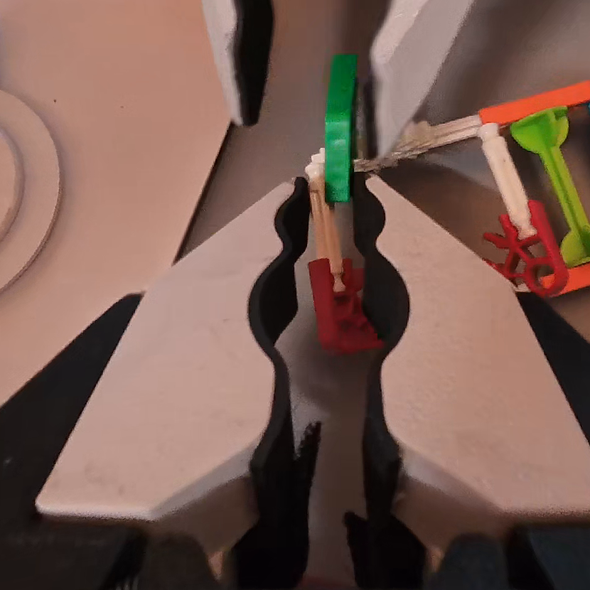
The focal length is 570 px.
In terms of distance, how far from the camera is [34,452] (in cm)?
7.3

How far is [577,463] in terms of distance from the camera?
6.8 cm

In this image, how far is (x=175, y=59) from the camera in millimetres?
203

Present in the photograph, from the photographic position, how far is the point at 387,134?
5.00 inches

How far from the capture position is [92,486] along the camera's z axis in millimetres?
69

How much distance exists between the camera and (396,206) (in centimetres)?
11.4

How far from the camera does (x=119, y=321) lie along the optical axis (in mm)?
91

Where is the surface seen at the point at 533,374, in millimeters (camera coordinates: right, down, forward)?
(33, 11, 79)

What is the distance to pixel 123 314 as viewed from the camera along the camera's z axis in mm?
92

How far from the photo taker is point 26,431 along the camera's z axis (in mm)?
76
